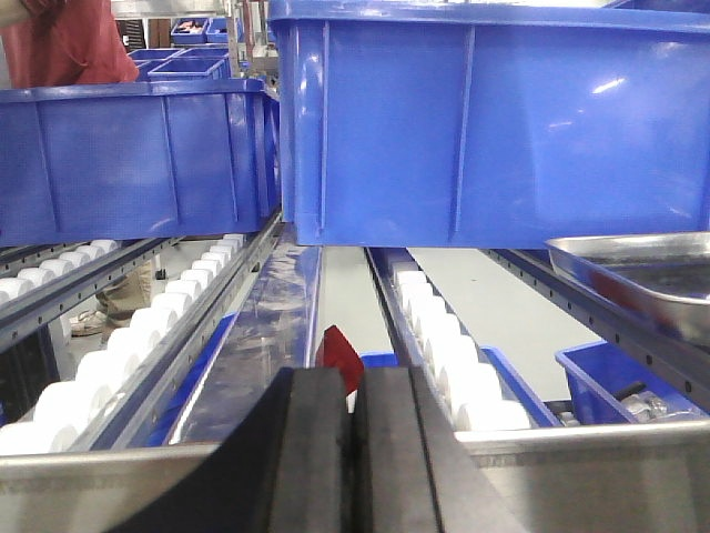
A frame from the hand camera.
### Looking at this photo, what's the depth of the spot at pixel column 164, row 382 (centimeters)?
From where the picture was taken, the spot at pixel column 164, row 382 is about 29.2cm away.

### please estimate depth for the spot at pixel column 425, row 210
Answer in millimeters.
From the lens, the spot at pixel column 425, row 210 is about 416mm away.

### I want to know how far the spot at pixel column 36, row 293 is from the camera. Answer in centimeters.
The depth of the spot at pixel column 36, row 293 is 44.8cm.

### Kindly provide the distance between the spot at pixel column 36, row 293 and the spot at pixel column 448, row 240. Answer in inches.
The Euclidean distance from the spot at pixel column 36, row 293 to the spot at pixel column 448, row 240 measures 13.0in.

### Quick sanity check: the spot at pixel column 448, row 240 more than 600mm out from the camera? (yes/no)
no

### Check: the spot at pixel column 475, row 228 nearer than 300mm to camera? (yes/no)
no

